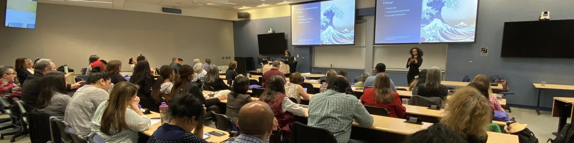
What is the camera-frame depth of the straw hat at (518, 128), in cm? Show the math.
Edge pixels: (505, 131), (528, 124)
True size across the view ≈ 21.8 cm
Size in the image = √((528 − 505)² + (131 − 124)²) = 24 px
Focal length ≈ 270 px
Depth = focal length × true size / size in the image = 270 × 21.8 / 24 = 245.2 cm
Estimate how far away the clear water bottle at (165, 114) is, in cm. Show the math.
Edge pixels: (163, 102), (166, 122)
True size across the view ≈ 20.1 cm
Size in the image = √((166 − 163)² + (122 − 102)²) = 20 px
Depth = focal length × true size / size in the image = 270 × 20.1 / 20 = 271.4 cm
